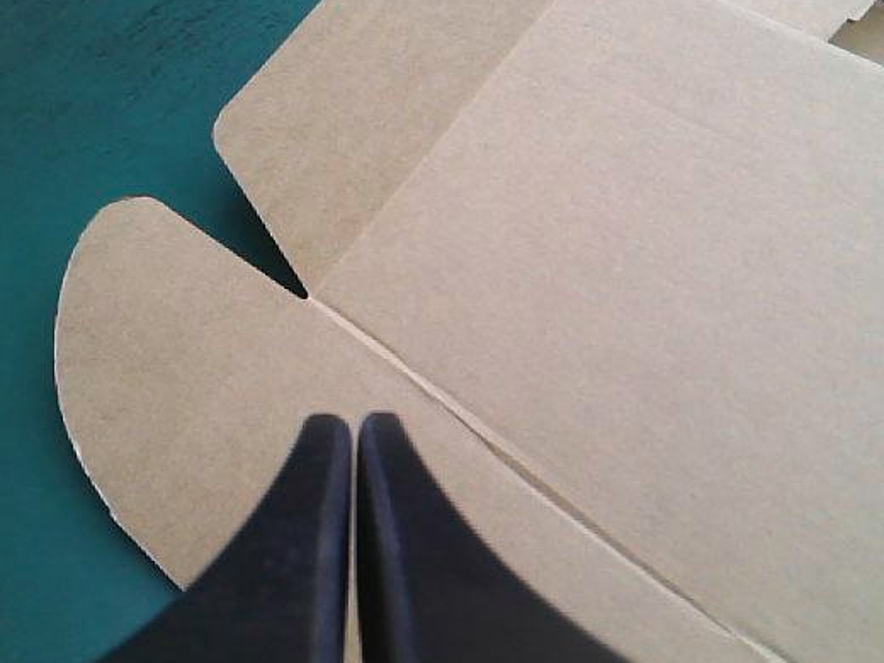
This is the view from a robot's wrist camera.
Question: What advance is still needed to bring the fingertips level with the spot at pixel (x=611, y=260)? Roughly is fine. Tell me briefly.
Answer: 170 mm along the approach axis.

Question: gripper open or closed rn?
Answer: looks closed

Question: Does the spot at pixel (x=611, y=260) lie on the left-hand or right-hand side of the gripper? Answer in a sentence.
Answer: The answer is right.

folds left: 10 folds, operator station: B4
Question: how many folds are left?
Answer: There are 10 folds left.

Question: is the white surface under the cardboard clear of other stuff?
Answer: The surface under the cardboard is teal, not white.

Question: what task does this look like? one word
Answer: folding

